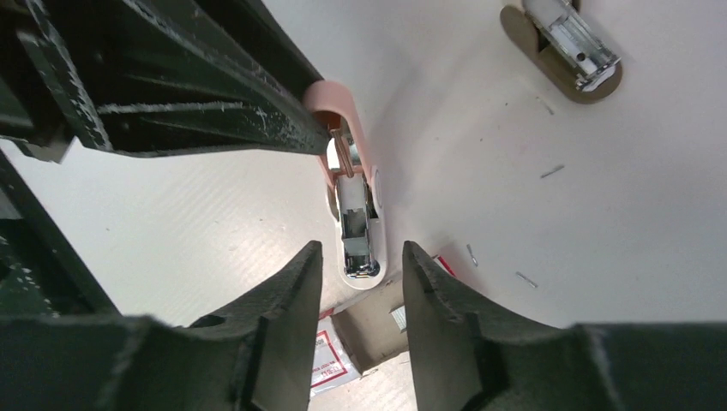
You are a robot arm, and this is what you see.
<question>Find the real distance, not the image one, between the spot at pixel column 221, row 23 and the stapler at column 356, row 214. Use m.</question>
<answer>0.104</answer>
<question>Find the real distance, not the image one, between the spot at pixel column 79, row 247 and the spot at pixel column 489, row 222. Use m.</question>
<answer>0.277</answer>
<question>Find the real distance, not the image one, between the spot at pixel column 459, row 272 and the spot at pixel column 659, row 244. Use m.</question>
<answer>0.097</answer>
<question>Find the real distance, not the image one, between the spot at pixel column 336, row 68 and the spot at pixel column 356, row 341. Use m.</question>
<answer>0.160</answer>
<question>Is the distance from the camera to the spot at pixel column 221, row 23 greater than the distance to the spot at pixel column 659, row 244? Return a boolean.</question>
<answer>false</answer>
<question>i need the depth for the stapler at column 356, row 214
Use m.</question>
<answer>0.193</answer>
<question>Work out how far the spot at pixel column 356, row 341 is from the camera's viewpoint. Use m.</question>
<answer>0.210</answer>
